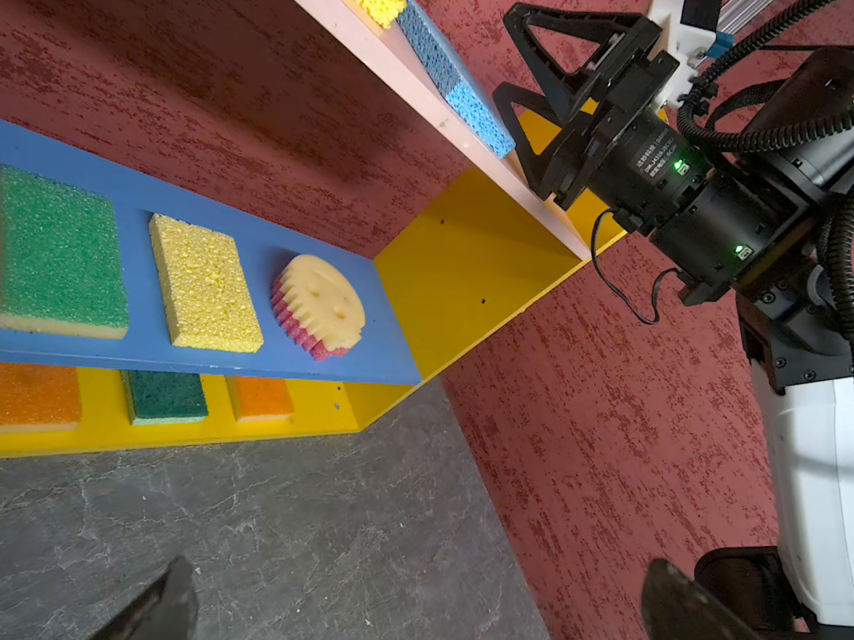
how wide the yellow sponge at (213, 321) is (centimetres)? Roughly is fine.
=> 8 centimetres
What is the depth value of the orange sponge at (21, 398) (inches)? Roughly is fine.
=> 14 inches
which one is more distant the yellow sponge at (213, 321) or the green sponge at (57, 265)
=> the yellow sponge
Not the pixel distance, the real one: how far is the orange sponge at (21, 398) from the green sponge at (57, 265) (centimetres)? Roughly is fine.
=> 13 centimetres
